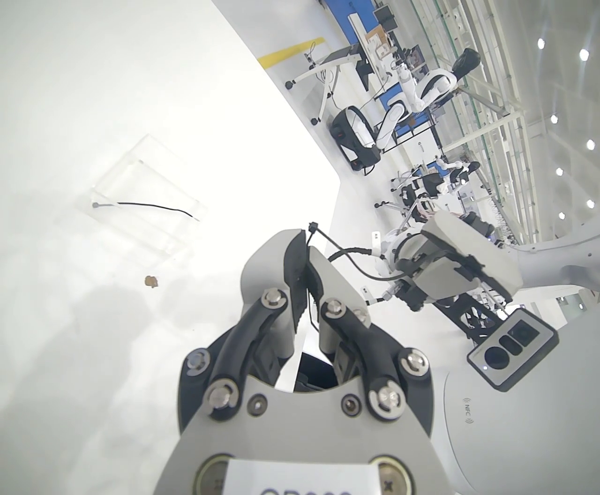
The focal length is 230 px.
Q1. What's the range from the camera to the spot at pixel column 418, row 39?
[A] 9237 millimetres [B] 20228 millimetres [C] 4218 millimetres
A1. C

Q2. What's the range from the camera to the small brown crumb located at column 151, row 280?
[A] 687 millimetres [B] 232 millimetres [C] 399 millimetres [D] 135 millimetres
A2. B

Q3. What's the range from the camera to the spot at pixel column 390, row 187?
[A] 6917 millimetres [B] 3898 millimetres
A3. B

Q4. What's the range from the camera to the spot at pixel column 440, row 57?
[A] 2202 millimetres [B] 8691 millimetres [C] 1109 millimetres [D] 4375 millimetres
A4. D

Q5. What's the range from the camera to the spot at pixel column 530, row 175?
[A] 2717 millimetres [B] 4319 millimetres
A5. B

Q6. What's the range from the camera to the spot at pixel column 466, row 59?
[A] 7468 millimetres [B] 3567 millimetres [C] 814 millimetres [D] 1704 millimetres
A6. D

